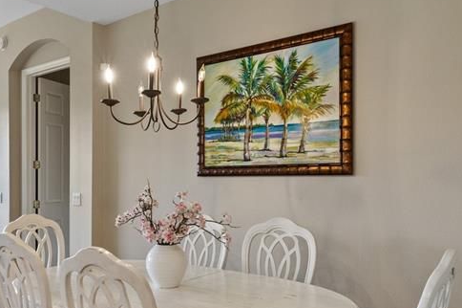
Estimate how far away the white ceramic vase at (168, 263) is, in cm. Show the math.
Endpoints: (165, 244), (165, 289)
Real span ≈ 20.2 cm
Span in the image = 289 - 244 = 45 px
Focal length ≈ 440 px
Depth = focal length × real span / span in the image = 440 × 20.2 / 45 = 197.5 cm
